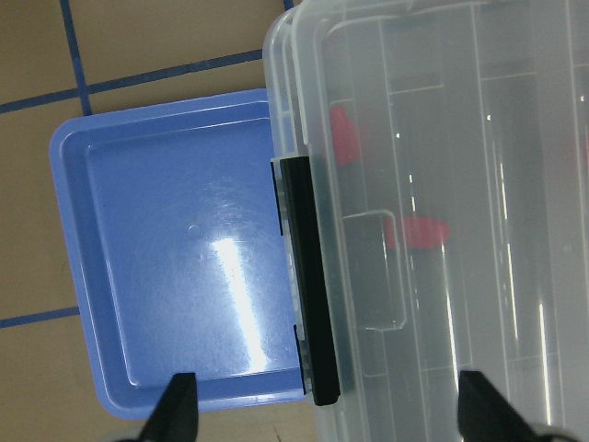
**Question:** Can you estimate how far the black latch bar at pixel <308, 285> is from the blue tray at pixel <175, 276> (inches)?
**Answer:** 9.2 in

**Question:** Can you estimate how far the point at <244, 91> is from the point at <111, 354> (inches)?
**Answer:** 12.9 in

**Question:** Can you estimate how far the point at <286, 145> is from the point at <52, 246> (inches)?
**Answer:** 13.5 in

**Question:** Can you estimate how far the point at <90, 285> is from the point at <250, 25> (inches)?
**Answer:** 13.0 in

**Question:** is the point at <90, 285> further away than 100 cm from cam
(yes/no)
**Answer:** No

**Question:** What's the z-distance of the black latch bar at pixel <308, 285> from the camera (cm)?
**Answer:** 30.1 cm

